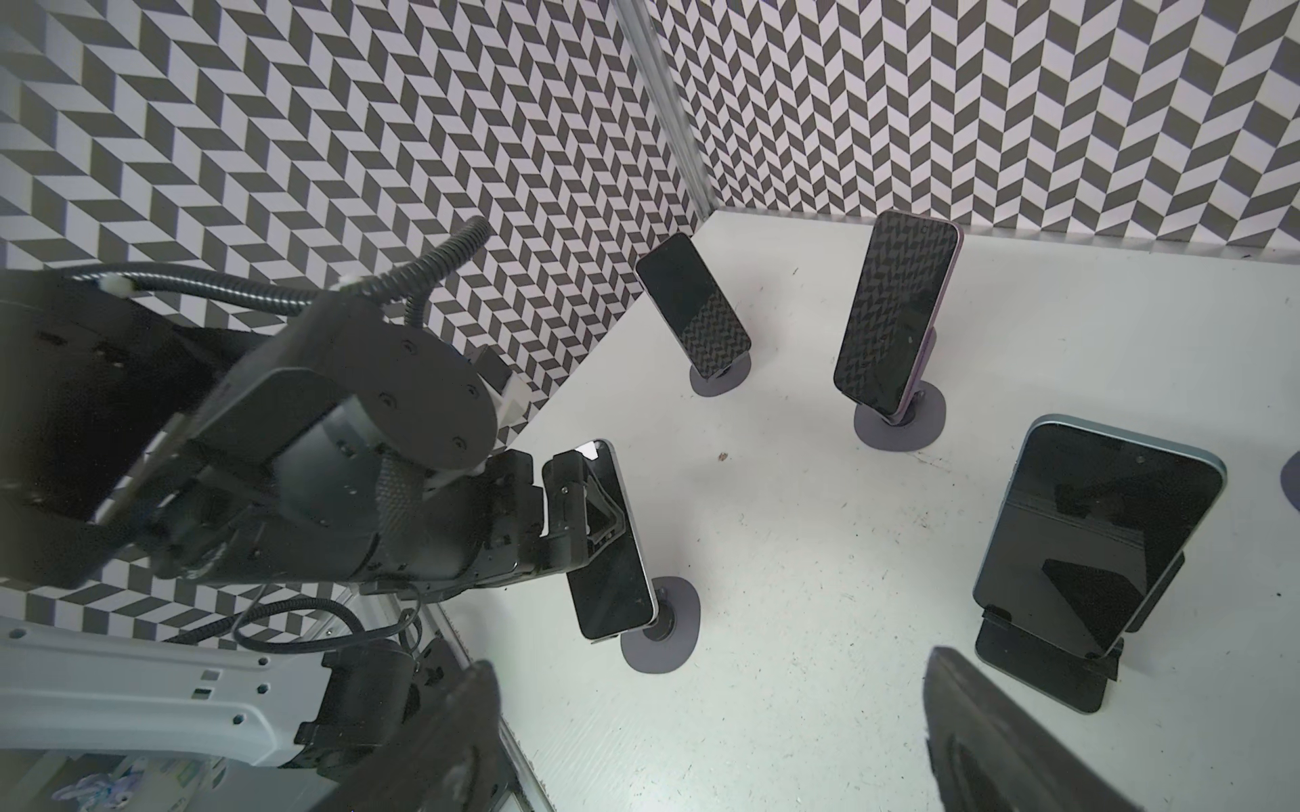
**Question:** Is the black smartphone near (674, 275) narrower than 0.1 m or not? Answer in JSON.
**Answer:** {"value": true}

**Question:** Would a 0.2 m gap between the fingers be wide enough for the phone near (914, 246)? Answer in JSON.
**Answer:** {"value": true}

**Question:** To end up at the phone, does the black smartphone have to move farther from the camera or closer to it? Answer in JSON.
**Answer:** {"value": "closer"}

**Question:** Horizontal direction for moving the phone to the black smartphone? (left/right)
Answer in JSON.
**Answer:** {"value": "left"}

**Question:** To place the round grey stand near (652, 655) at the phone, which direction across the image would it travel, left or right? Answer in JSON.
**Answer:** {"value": "right"}

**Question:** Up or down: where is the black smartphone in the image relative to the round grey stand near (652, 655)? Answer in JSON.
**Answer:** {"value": "up"}

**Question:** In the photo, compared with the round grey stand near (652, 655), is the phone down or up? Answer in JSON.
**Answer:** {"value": "up"}

